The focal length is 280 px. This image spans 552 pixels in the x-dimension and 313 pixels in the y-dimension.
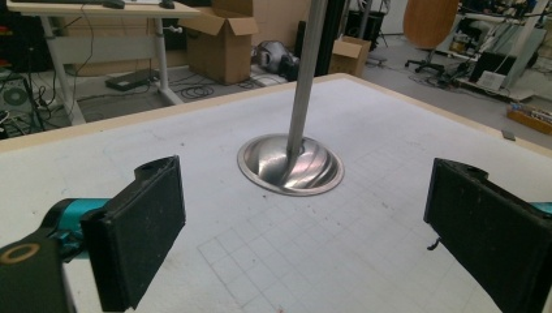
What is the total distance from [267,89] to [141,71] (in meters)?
2.043

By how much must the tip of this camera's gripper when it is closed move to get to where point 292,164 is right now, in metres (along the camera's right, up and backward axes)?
(0.012, -0.004, -0.272)

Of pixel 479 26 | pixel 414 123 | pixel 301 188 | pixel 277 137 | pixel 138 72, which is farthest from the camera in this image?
pixel 479 26

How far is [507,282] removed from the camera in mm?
62

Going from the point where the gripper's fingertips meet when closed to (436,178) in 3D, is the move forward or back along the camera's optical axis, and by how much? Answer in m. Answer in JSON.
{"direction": "back", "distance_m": 0.032}

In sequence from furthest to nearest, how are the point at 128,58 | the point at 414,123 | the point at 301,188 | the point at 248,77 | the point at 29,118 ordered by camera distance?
the point at 248,77 → the point at 128,58 → the point at 29,118 → the point at 414,123 → the point at 301,188

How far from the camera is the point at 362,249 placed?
284 millimetres

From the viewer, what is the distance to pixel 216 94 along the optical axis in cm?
222.7

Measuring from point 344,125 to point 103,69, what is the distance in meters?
2.366

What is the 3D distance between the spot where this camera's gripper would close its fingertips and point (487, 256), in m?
0.064

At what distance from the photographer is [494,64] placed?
119.46 inches

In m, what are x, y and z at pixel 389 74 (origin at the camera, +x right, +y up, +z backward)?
(1.349, 0.967, -3.342)

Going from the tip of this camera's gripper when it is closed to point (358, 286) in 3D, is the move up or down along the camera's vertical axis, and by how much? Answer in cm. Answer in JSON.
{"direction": "down", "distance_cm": 10.7}

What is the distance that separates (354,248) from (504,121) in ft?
9.810

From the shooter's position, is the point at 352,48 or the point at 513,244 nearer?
the point at 513,244

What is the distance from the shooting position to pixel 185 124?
0.460 metres

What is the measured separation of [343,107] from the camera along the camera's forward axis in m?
0.595

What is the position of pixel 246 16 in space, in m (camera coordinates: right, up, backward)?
(-0.243, 1.154, -2.320)

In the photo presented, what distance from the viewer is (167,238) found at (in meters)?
0.079

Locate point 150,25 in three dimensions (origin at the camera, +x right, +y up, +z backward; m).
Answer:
(-0.901, 0.938, -2.010)

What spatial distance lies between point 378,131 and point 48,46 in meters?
1.871

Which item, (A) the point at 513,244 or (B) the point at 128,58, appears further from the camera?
(B) the point at 128,58

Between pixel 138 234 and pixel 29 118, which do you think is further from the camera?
pixel 29 118

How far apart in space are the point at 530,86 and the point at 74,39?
4.447 metres

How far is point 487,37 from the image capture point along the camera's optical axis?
3262 mm

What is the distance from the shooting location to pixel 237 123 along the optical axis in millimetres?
483

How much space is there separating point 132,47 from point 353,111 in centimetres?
181.3
